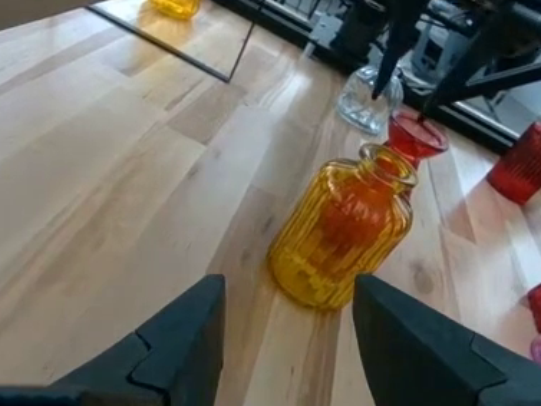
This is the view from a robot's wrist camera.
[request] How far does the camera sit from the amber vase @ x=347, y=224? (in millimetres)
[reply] Close to 249 mm.
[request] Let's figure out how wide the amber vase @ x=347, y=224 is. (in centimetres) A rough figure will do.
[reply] I'd estimate 6 cm.
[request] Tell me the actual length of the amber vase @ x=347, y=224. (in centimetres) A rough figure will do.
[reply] It's 10 cm long.
